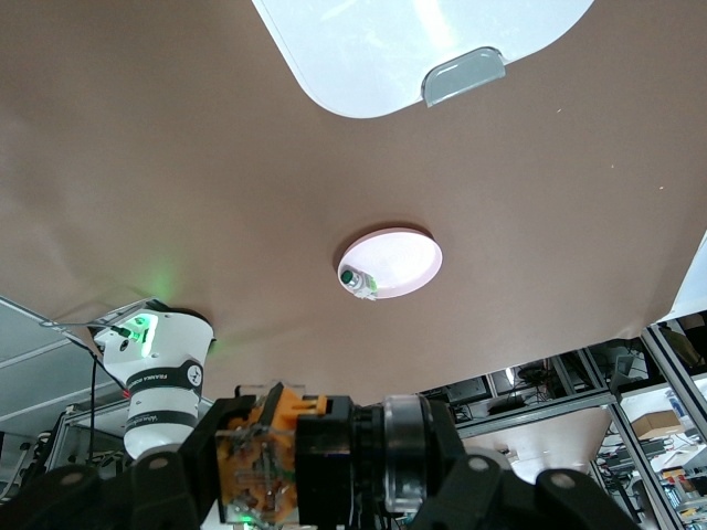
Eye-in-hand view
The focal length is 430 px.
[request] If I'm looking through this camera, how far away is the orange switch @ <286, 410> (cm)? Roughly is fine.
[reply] 13 cm
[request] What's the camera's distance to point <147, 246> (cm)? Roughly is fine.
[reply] 65 cm
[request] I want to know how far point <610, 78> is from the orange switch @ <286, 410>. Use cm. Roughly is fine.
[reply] 59 cm
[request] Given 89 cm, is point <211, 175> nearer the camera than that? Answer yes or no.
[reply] yes
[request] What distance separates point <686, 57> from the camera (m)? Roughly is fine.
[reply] 0.52 m
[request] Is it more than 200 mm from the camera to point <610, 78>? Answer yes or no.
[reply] yes
